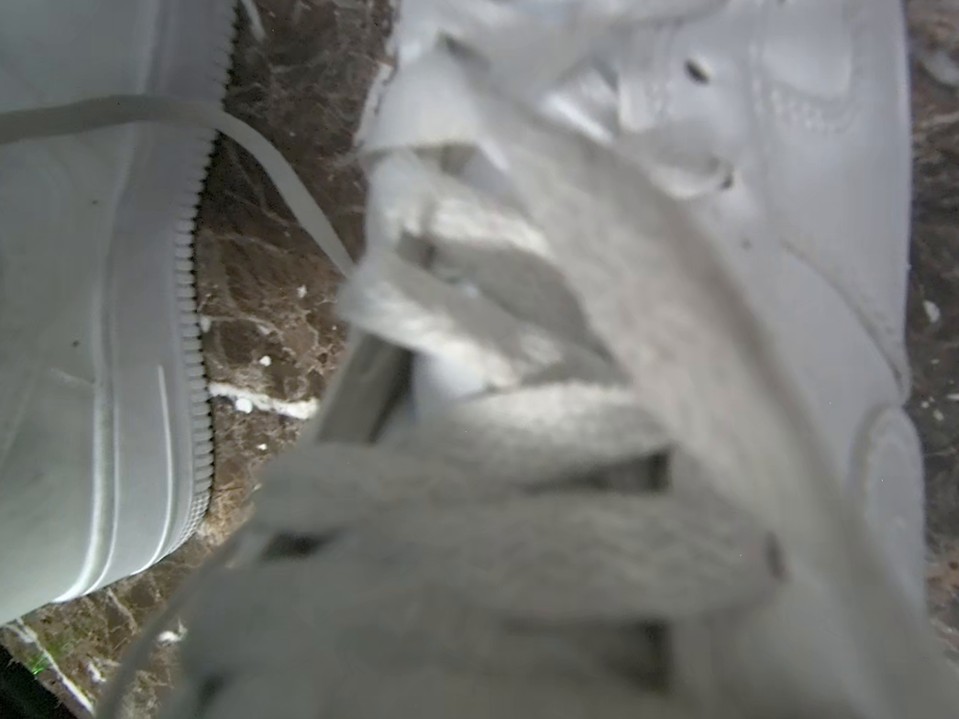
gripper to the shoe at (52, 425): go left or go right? left
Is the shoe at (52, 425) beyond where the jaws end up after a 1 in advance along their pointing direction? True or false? true
